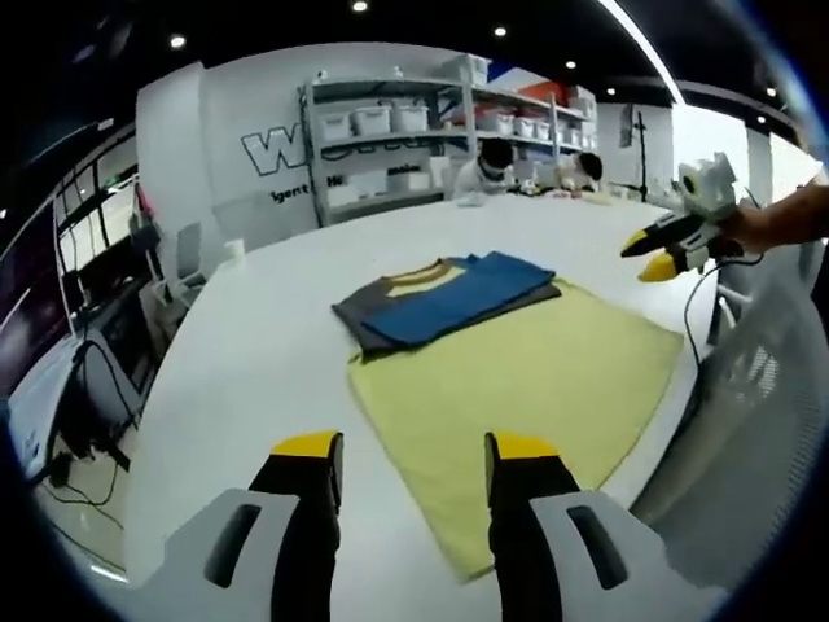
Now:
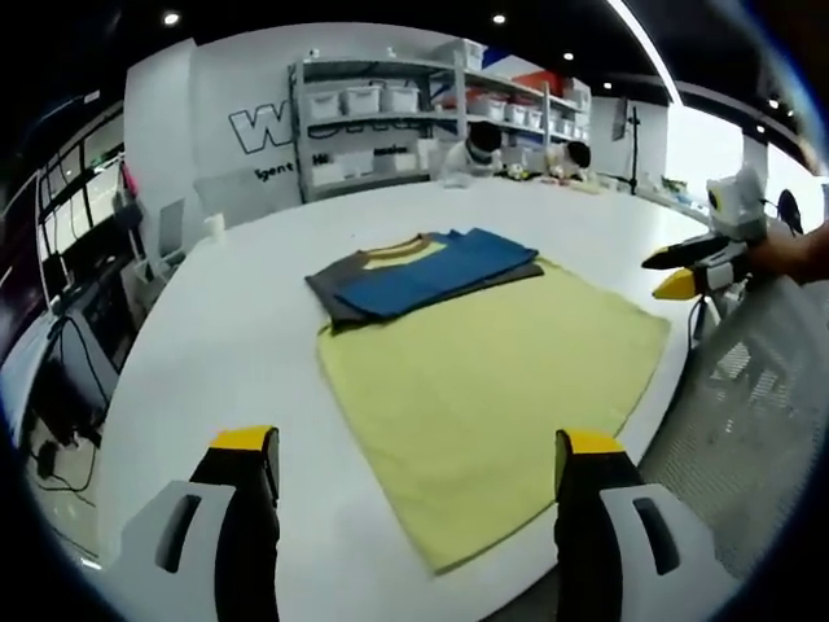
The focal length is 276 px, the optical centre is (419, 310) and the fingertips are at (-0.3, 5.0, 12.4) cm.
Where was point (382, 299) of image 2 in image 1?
[409, 327]
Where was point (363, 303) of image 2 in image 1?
[391, 331]
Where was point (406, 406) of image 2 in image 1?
[436, 428]
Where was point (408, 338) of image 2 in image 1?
[436, 364]
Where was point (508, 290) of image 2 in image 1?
[529, 313]
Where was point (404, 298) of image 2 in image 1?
[430, 325]
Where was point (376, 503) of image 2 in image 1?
[411, 517]
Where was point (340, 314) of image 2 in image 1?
[368, 342]
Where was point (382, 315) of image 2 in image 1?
[410, 343]
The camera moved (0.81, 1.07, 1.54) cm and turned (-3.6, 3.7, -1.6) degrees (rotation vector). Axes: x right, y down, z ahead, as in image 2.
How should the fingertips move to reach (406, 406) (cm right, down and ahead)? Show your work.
In image 1: (436, 428)
Lens distortion: small
Corrected for the turn = (436, 428) rotated by (3.6, -3.7, 1.6) degrees = (415, 408)
Disparity in x = 415 - 406 = 9 px, too small to triangulate
Depth by eye ≈ 20.2 cm
Right of the camera ≈ -1.0 cm
Down from the camera ≈ 7.4 cm
From the fingertips = (right, down, depth) - fingertips = (-1.0, 7.4, 20.2) - (-0.3, 5.0, 12.4) = (-0.7, 2.4, 7.8) cm
If I closed now, would that point be between the fingertips? no
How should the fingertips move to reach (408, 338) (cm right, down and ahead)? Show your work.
In image 1: (436, 364)
Lens distortion: small
Corrected for the turn = (436, 364) rotated by (3.6, -3.7, 1.6) degrees = (417, 346)
Disparity in x = 417 - 408 = 9 px, too small to triangulate
Depth by eye ≈ 26.9 cm
Right of the camera = (x - centre x) * depth / focal length = (408 - 419) * 26.9 / 276 = -1.1 cm
Down from the camera = (y - centre y) * depth / focal length = (338 - 310) * 26.9 / 276 = 2.7 cm
From the fingertips = (right, down, depth) - fingertips = (-1.1, 2.7, 26.9) - (-0.3, 5.0, 12.4) = (-0.8, -2.3, 14.5) cm
If I closed now, would that point be between the fingertips? no
